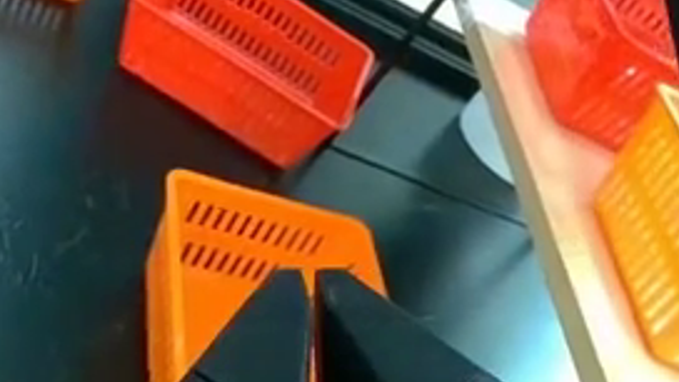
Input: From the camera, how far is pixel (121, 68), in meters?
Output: Depth: 0.495 meters.
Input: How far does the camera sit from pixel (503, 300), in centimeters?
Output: Somewhere near 55.0 centimeters.
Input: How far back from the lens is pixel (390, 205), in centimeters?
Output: It's roughly 55.4 centimeters from the lens.
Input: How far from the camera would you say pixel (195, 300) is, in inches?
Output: It's 15.9 inches away.
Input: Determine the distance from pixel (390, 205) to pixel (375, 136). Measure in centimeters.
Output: Best guess: 7.1 centimeters.
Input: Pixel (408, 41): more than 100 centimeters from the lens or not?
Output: No.
